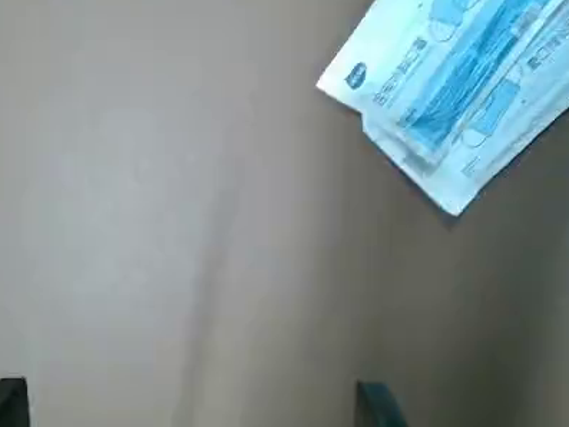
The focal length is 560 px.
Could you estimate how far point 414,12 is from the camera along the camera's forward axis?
564 mm

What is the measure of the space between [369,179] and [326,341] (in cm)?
19.1

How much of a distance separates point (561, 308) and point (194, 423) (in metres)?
0.438

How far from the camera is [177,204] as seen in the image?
0.596 meters

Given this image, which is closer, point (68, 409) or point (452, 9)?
point (452, 9)

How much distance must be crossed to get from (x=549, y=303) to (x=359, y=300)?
0.212 metres

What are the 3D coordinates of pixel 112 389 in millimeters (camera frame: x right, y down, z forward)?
(-203, 207, 638)

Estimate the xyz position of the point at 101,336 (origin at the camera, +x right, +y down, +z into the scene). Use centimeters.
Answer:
(-21.1, 14.1, 62.3)

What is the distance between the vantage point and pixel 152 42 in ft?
1.832

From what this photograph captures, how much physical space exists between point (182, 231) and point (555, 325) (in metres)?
0.432

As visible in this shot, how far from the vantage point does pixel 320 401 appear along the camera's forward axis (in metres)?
0.660

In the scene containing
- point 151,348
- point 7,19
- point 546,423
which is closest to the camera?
point 7,19

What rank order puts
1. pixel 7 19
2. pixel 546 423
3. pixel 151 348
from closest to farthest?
pixel 7 19
pixel 151 348
pixel 546 423

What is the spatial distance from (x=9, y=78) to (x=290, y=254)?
0.354 metres

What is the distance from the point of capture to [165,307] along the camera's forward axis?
621mm

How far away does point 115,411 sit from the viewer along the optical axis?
25.39 inches

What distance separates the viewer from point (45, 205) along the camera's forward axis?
58.6 centimetres

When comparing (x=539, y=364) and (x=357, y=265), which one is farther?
(x=539, y=364)

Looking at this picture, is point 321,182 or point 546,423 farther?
point 546,423

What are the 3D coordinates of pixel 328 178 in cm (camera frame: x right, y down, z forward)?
(4.6, -3.8, 60.3)

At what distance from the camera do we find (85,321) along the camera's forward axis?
24.33 inches

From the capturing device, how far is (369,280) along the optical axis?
24.85 inches

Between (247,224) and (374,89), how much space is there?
0.193 meters
